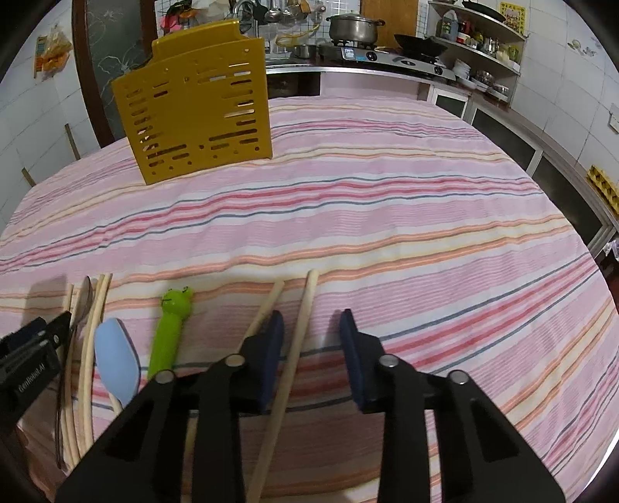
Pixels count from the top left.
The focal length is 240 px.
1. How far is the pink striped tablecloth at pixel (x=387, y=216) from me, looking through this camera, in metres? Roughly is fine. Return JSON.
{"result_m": 0.18}
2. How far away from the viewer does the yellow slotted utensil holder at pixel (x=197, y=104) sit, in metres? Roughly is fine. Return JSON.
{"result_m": 0.17}
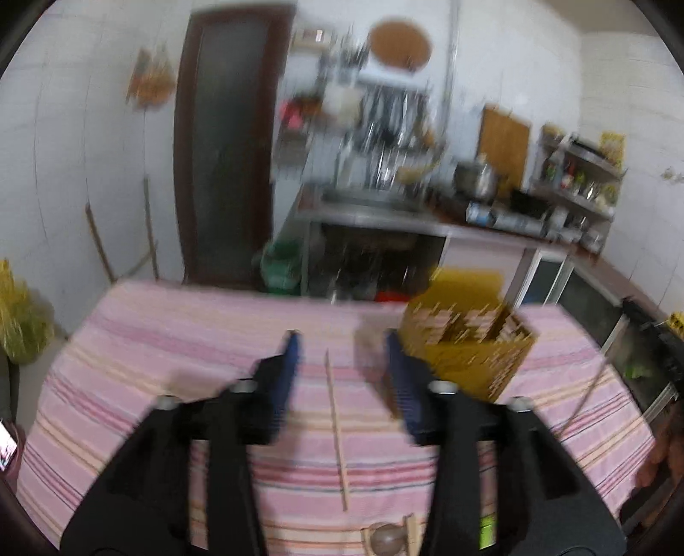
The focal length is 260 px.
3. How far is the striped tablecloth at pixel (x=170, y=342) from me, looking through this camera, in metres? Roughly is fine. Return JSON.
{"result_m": 0.32}
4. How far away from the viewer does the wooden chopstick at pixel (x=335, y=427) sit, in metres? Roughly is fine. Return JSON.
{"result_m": 0.26}
